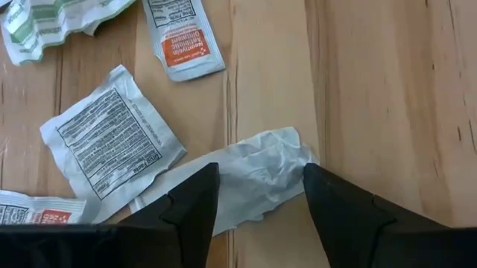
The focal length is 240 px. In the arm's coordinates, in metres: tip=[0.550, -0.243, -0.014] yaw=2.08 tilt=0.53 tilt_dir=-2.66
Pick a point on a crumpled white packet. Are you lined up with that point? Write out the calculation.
Crumpled white packet: at (257, 175)
Going straight down, the gripper lands at: (262, 178)
Gap right in the image ~ -0.003 m
Gap up in the image ~ 0.001 m
Image right, in the arm's axes = (cos(yaw), sin(yaw)) = (cos(2.08), sin(2.08)) = (-0.487, 0.873)
Image up, in the arm's axes = (-sin(yaw), cos(yaw)) = (-0.873, -0.487)
Move = gap right * image right + gap up * image up = -0.003 * (-0.487, 0.873) + 0.001 * (-0.873, -0.487) = (0.001, -0.003) m
Goal = tip + move = (0.550, -0.243) + (0.001, -0.003) = (0.551, -0.246) m
Length of the move = sqrt(0.001**2 + (-0.003)**2) = 0.003 m
Lined up (within 0.02 m)? 0.003 < 0.02, so yes
